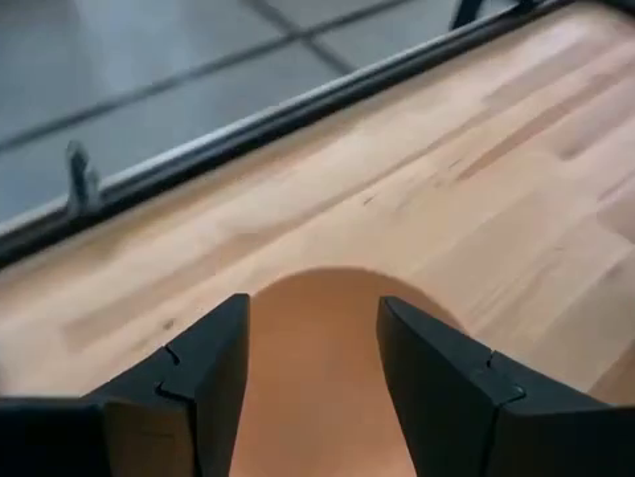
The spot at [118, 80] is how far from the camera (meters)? 1.906 metres
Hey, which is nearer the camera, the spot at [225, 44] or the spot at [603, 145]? the spot at [603, 145]
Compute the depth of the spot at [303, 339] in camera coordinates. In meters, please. 0.256 metres
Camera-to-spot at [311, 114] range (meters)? 0.434 metres
